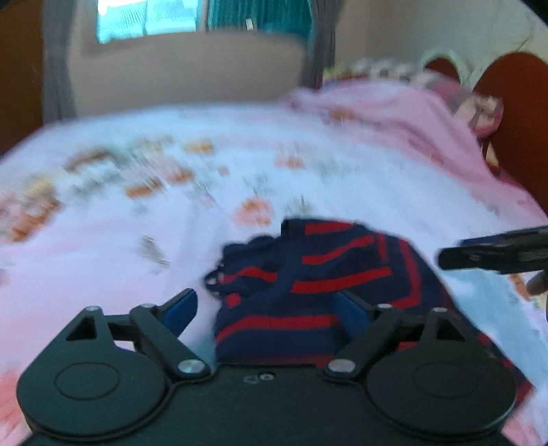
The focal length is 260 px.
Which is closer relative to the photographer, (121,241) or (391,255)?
(391,255)

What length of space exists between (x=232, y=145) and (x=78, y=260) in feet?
1.29

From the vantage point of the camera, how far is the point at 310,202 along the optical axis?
0.35m

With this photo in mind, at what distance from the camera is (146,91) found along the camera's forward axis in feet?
4.57

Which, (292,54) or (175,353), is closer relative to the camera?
(175,353)

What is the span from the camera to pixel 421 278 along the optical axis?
199 millimetres

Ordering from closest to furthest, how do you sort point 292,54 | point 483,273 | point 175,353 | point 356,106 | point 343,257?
point 175,353, point 343,257, point 483,273, point 356,106, point 292,54

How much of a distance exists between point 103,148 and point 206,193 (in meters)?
0.39

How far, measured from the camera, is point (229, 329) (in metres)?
0.16

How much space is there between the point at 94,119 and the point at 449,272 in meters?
1.24

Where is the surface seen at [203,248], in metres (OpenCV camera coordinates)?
(-0.066, 0.016, 0.255)

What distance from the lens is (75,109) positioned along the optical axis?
1.27m

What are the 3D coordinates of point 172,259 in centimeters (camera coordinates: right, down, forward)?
(-9.3, 2.5, 23.8)

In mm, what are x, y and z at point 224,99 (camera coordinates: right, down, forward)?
(-295, -924, 1577)

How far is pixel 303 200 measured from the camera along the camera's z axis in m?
0.35

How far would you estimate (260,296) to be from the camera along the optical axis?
0.18 m

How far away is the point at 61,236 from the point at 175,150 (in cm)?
30.4

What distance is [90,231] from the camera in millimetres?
257

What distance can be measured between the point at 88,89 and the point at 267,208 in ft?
5.99

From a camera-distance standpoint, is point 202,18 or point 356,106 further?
point 202,18

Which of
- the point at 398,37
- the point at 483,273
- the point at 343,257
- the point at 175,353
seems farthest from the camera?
the point at 398,37

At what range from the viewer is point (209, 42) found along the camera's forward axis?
1329 millimetres

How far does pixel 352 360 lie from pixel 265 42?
1913mm
